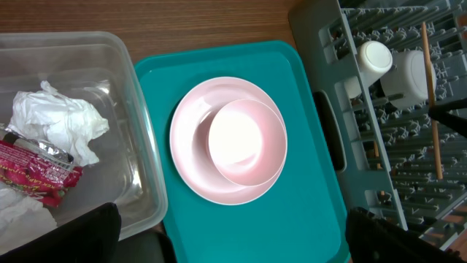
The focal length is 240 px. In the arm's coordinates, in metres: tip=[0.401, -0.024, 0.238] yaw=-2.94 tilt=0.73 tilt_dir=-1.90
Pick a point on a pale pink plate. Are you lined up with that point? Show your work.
Pale pink plate: at (222, 90)
Where the gripper would land if lowered straight down: (170, 189)
Offset right in the picture ≈ 0.086 m
Offset up in the picture ≈ 0.138 m
Picture right, in the arm's axes = (cos(yaw), sin(yaw)) = (cos(-2.94), sin(-2.94)) = (-0.980, -0.200)
Picture up, in the arm's axes = (-sin(yaw), cos(yaw)) = (0.200, -0.980)
Move = offset right * picture right + offset up * picture up = 0.086 * (-0.980, -0.200) + 0.138 * (0.200, -0.980) = (-0.057, -0.152) m
New position = tip + move = (0.401, -0.024) + (-0.057, -0.152) = (0.344, -0.176) m
Length of the move = sqrt((-0.057)^2 + (-0.152)^2) = 0.162 m
Lined up (within 0.02 m)? 0.162 >= 0.02, so no
